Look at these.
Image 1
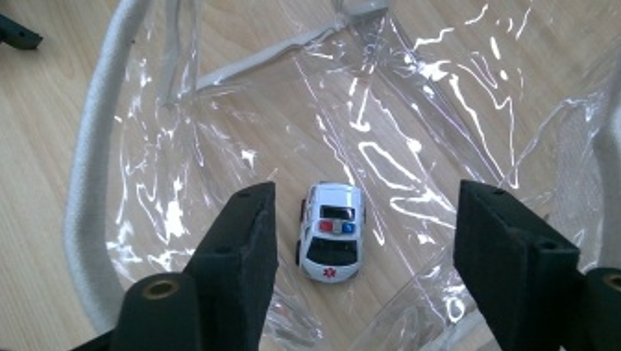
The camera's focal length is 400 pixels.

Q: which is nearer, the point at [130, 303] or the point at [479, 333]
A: The point at [130, 303] is closer to the camera.
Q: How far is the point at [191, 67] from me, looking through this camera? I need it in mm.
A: It's roughly 309mm from the lens.
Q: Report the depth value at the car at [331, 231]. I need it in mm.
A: Estimated at 232mm.
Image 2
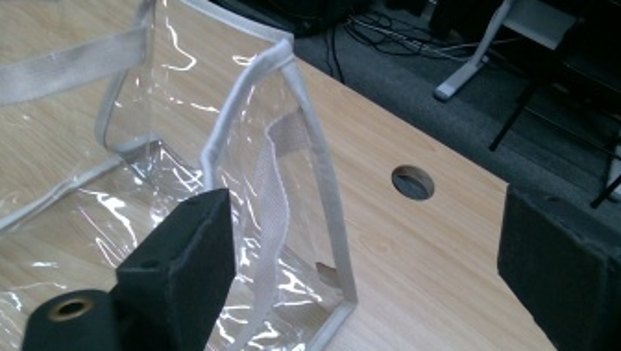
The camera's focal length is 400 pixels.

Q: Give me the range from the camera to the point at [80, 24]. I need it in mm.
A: I'd say 278mm.
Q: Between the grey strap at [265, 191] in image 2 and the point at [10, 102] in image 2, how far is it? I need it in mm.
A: Roughly 167mm.
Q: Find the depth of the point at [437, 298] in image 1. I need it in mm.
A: Roughly 263mm.
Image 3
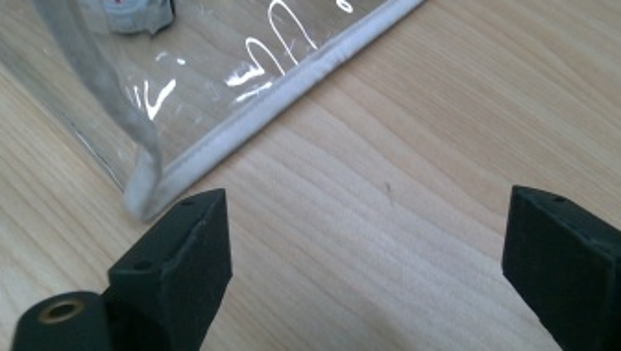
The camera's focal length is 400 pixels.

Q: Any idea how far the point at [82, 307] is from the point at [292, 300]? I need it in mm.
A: The distance is about 77mm.
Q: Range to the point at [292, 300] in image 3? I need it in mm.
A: Around 131mm.
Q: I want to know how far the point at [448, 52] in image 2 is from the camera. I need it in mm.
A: About 1867mm.
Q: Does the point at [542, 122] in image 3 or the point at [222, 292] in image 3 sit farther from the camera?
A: My answer is the point at [542, 122] in image 3.
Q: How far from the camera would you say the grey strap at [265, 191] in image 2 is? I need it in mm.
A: Estimated at 202mm.
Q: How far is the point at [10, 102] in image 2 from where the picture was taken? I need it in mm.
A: The point at [10, 102] in image 2 sits about 246mm away.
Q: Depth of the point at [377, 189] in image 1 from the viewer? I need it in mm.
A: That's 286mm.
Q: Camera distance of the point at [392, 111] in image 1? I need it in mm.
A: Roughly 306mm.
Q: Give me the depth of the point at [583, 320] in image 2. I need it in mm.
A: Roughly 68mm.
